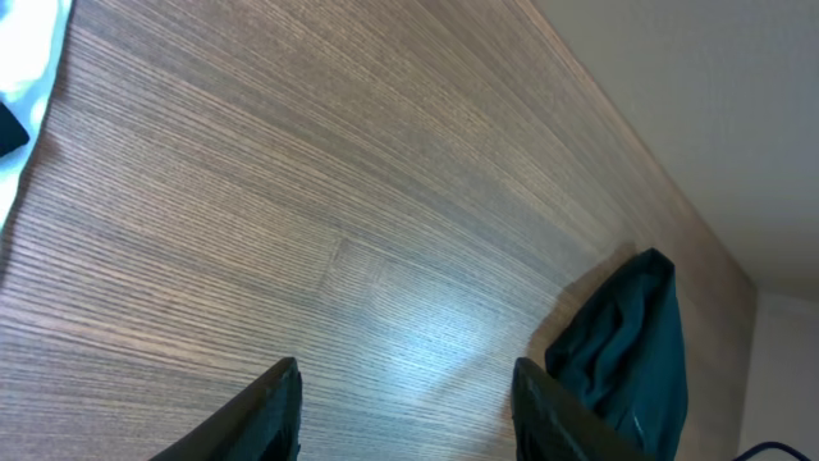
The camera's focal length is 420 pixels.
Q: Distance from the jaw tips to the dark cloth at 616,357 along the approach axis? In inches, please. Number only.
A: 10.3
